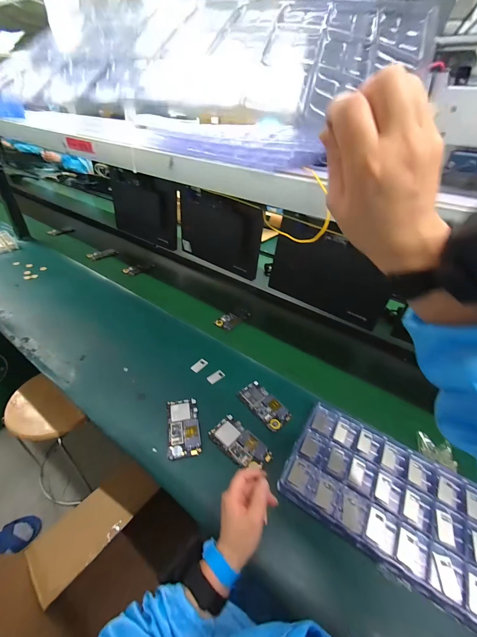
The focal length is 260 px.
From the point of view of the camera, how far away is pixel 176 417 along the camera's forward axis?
0.573 meters

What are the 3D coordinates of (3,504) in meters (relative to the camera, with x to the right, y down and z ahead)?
(-0.867, 0.685, 0.956)

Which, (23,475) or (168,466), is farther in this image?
(23,475)

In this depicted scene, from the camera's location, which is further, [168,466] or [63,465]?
[63,465]

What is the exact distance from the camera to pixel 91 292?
879mm

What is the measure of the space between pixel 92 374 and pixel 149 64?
3.027 feet

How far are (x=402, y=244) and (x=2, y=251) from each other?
147.4cm

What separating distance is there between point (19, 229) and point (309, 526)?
1530 millimetres

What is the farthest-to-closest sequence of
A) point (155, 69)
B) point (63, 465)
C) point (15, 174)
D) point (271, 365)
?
1. point (15, 174)
2. point (63, 465)
3. point (155, 69)
4. point (271, 365)

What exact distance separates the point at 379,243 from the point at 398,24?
252mm

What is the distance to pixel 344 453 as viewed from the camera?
1.702ft

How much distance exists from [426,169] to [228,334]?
2.115 feet

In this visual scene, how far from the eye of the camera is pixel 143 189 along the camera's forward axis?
41.10 inches

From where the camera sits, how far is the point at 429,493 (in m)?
0.473

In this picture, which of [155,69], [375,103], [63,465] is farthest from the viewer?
[63,465]

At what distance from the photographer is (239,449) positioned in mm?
528

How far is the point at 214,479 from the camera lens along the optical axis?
483 mm

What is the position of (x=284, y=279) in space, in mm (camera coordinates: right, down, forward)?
(162, -139, 919)

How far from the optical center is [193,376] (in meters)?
0.665

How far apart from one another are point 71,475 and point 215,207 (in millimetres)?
1236

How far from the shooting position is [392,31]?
0.255 meters

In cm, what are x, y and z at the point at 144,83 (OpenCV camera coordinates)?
(-28.6, -71.0, 78.5)

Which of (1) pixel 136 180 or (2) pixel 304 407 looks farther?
(1) pixel 136 180
